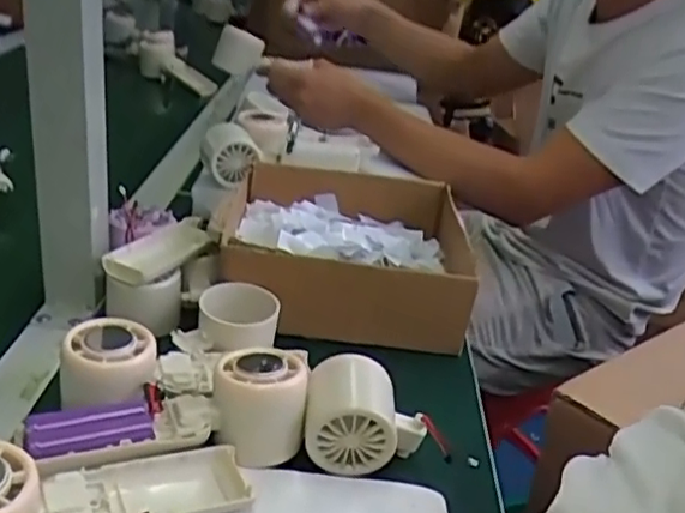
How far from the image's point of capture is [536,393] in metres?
1.068

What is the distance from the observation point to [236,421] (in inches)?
16.94

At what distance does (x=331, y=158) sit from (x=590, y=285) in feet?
1.490

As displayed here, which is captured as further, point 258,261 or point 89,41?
point 258,261

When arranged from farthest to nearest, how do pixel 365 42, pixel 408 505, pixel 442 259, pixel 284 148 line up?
pixel 365 42 → pixel 284 148 → pixel 442 259 → pixel 408 505

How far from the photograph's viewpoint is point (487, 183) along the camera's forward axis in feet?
2.964

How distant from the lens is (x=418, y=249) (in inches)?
25.70

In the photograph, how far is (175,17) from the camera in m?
2.057

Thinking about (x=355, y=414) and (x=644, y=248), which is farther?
(x=644, y=248)

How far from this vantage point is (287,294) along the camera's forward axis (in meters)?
0.545

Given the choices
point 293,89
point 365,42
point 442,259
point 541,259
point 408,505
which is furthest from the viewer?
point 365,42

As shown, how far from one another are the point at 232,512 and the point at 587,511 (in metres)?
0.189

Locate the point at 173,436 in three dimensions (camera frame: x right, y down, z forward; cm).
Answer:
(-9.6, 10.2, 41.3)

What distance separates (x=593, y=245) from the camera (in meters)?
0.967

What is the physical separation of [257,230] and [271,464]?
0.833 ft

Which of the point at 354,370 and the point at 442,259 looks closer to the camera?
the point at 354,370

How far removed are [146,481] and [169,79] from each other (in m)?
0.869

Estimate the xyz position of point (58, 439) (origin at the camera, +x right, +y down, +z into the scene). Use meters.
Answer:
(-0.153, 0.098, 0.393)

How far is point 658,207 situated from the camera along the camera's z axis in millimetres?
922

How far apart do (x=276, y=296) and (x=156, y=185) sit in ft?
1.778

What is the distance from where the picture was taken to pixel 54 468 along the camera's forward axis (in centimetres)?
38.2

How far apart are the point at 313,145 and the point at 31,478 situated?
489 millimetres

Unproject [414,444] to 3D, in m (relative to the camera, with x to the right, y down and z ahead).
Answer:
(0.045, 0.118, 0.459)
